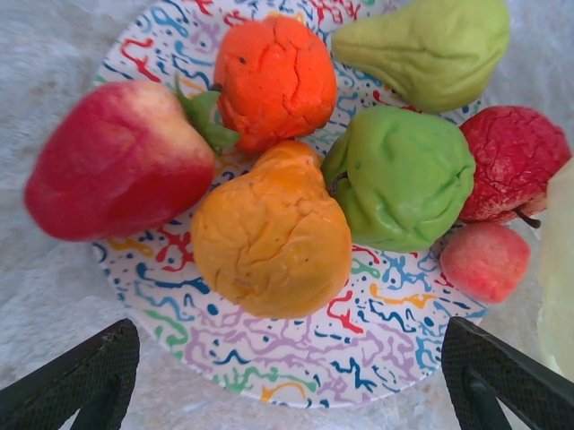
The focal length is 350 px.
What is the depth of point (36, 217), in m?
0.135
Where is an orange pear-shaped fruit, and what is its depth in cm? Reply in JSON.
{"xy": [273, 237], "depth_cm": 12.1}
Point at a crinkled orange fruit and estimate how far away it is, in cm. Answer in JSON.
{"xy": [273, 76], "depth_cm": 14.1}
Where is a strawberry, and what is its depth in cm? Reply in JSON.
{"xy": [516, 161], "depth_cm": 17.4}
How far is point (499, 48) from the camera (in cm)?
17.7
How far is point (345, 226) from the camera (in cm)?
13.5
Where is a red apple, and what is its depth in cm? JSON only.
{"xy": [121, 161], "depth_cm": 12.7}
